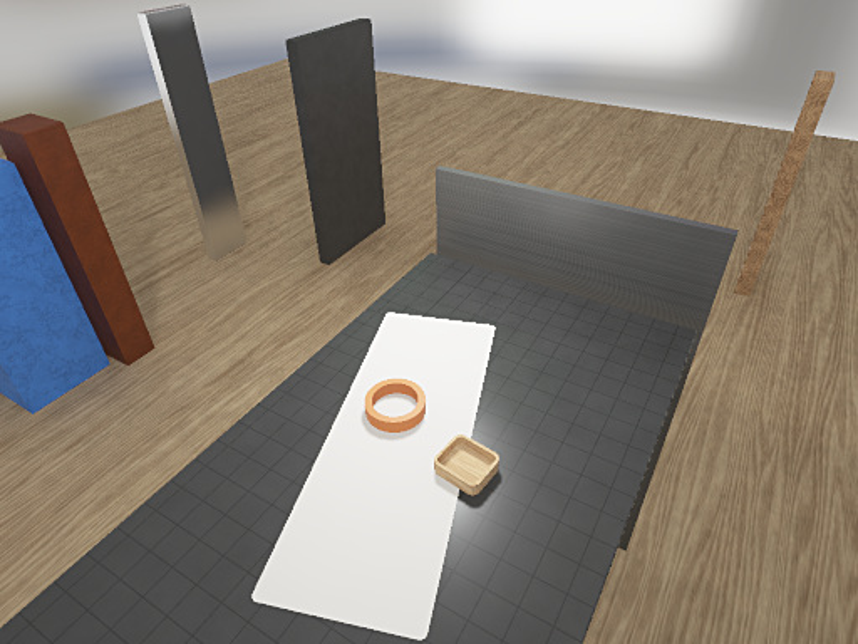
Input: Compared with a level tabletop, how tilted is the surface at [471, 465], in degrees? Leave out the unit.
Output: 0
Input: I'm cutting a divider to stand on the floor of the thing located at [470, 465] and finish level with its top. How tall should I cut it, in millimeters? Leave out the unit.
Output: 18
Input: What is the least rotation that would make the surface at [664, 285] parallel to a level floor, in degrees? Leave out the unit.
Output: 90
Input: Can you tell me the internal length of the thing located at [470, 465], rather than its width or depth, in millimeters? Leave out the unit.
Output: 69
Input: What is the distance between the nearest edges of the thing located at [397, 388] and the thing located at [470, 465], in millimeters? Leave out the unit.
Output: 72
